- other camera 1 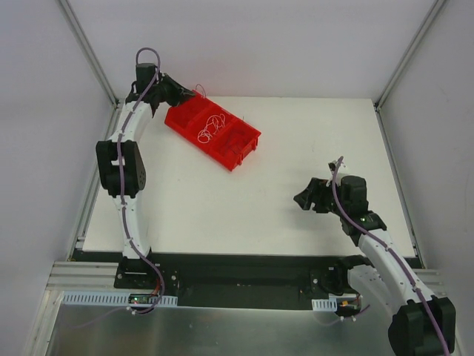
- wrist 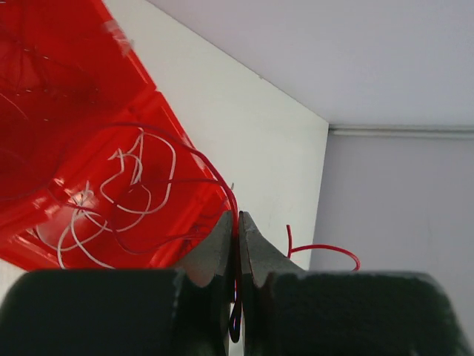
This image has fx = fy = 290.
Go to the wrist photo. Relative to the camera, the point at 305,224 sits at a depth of 809 millimeters.
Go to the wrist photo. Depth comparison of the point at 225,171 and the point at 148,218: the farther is the point at 225,171.
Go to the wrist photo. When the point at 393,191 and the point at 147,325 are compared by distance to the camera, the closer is the point at 147,325.
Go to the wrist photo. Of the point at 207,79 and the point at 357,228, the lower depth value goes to the point at 207,79.
